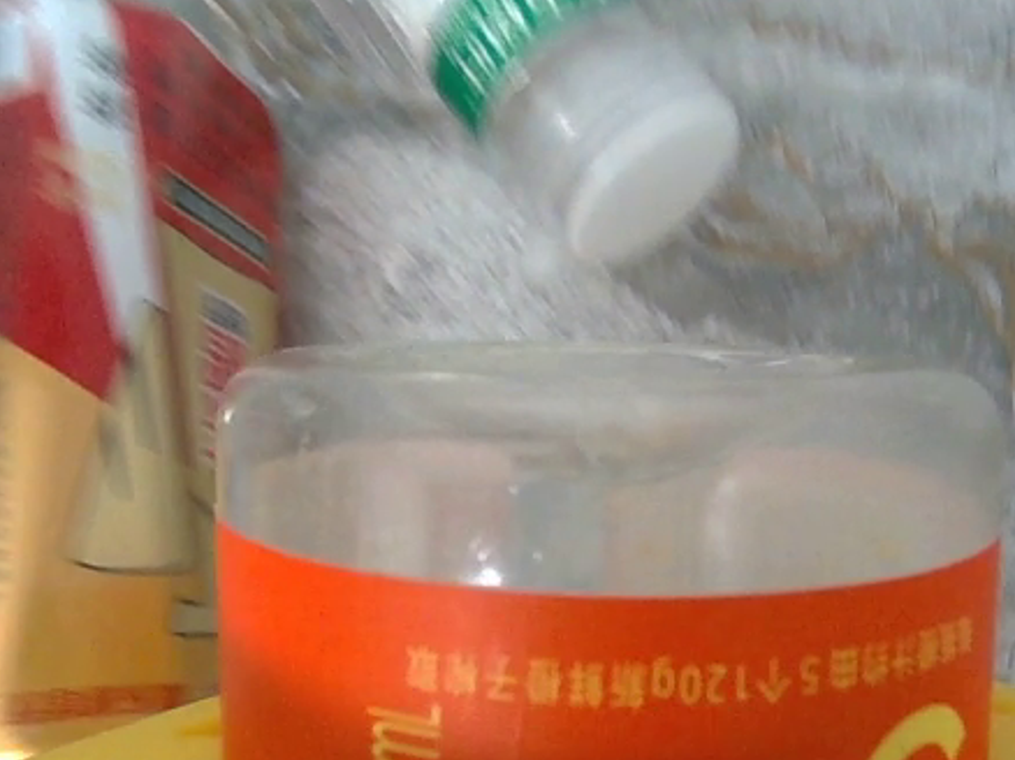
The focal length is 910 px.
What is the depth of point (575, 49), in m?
0.154
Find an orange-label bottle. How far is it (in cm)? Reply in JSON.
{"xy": [457, 756], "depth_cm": 5.3}
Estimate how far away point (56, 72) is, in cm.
15.5
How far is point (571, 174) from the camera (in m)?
0.156
